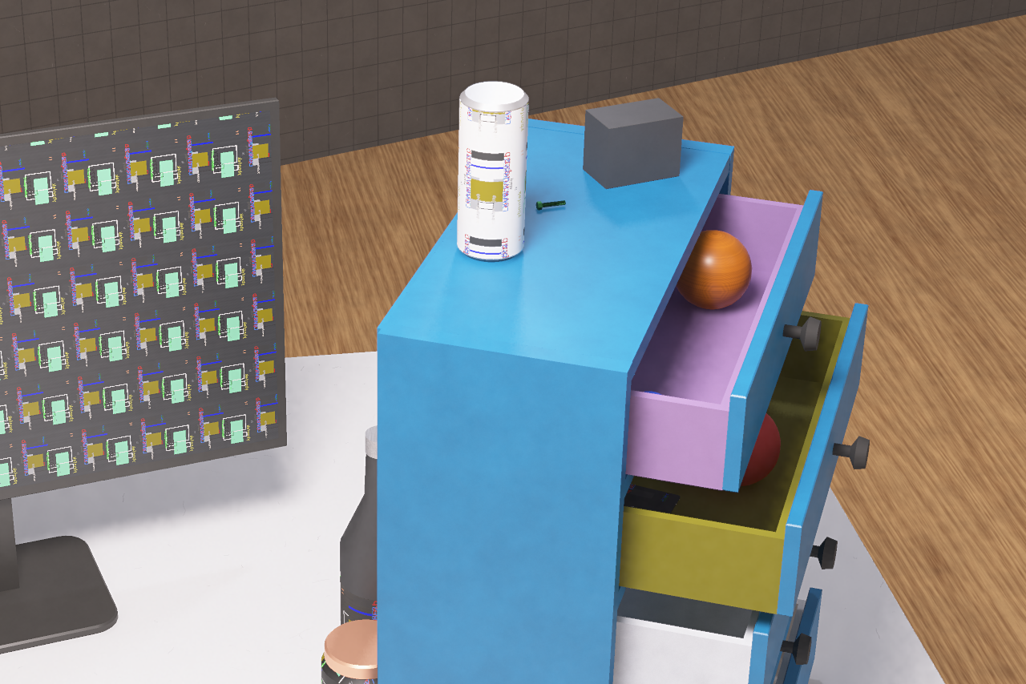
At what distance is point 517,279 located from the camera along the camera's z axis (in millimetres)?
1777

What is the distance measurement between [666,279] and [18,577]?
2.810ft

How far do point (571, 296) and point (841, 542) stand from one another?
2.529ft

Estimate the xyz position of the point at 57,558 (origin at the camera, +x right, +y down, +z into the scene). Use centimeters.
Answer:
(-46.4, 22.1, 233.5)

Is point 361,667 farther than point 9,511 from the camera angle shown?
No

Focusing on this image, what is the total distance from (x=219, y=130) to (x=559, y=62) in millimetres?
2860

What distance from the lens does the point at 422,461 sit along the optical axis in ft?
5.695

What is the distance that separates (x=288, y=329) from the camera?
4.084 meters

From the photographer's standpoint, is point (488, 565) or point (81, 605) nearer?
point (488, 565)

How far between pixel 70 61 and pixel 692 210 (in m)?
2.685

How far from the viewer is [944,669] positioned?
325.7 cm

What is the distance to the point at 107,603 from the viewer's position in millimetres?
2270

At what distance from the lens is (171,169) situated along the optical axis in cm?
213.1

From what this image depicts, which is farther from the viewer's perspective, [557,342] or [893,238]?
[893,238]

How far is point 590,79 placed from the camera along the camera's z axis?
5.001m

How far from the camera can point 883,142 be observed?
488.6cm

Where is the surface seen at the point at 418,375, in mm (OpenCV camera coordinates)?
(-70, 25, 1701)
